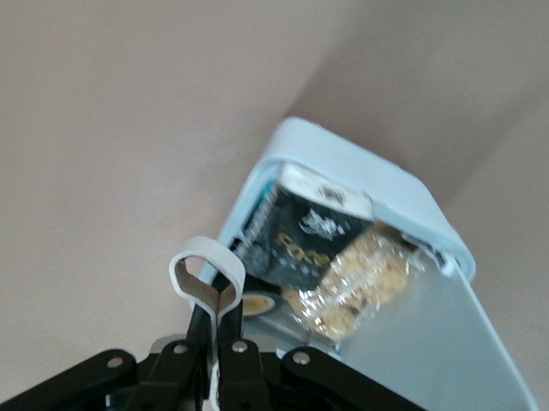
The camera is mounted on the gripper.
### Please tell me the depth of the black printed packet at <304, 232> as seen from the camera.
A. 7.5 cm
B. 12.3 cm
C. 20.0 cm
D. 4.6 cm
C.

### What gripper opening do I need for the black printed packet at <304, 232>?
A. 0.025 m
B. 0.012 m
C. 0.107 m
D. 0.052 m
D.

